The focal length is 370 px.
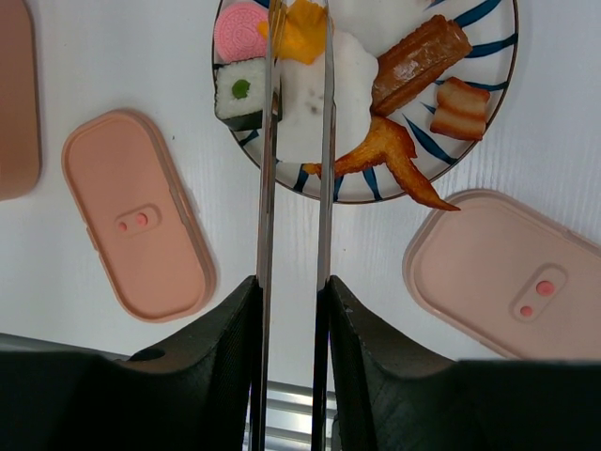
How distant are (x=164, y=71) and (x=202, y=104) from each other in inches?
1.61

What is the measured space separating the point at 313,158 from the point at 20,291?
1.122 ft

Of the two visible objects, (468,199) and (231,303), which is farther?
(468,199)

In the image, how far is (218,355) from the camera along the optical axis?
0.072m

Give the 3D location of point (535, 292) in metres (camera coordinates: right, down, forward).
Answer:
(0.171, 0.046, 0.265)

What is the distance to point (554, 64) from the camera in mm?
236

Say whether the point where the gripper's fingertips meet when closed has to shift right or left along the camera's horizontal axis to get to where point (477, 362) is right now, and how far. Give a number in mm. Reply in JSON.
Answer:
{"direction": "right", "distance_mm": 20}

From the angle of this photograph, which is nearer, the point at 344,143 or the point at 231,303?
the point at 231,303

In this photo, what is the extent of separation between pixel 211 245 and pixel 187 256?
23 millimetres

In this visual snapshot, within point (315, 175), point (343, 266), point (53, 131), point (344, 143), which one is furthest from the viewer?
point (53, 131)

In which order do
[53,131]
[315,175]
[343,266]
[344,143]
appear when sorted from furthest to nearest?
1. [53,131]
2. [343,266]
3. [315,175]
4. [344,143]

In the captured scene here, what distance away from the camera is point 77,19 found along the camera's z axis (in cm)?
30.0

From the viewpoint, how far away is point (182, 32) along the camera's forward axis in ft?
0.930

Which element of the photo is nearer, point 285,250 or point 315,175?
point 315,175

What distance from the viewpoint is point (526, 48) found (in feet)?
0.778

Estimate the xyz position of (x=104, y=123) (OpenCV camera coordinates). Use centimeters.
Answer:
(-16.4, -8.8, 30.6)

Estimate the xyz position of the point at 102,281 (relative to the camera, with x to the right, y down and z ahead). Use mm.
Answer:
(-189, 50, 349)

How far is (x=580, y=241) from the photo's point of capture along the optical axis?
25.1cm

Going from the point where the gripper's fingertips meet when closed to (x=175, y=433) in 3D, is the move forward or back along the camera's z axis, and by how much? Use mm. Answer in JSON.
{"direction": "back", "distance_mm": 97}

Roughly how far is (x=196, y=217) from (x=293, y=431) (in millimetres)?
215

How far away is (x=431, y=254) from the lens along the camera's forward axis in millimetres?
275

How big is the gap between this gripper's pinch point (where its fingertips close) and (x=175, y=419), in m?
0.098

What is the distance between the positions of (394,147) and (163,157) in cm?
18.5

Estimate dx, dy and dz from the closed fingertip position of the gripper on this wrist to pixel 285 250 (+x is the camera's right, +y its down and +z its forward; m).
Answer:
(-0.009, -0.002, 0.155)

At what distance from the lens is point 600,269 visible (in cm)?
25.3

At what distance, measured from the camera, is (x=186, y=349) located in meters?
0.075

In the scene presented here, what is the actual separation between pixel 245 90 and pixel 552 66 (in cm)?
20.1
